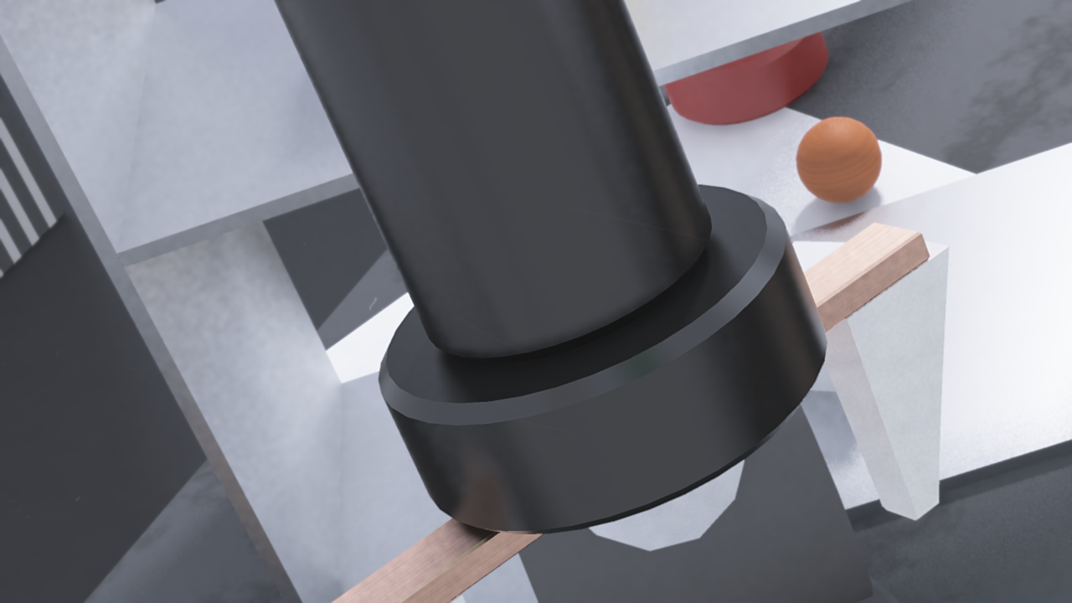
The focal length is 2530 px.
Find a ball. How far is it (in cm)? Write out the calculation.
Pixel: (838, 160)
Opposite edges: (796, 160), (882, 160)
Size in pixels = 882 − 796 = 86 px
Actual size ≈ 4.2 cm
Distance from the camera = focal length × actual size ÷ size in pixels = 2530 × 4.2 ÷ 86 = 123.6 cm
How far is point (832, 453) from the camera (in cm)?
109.9
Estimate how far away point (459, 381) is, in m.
0.414
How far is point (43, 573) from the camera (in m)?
2.669
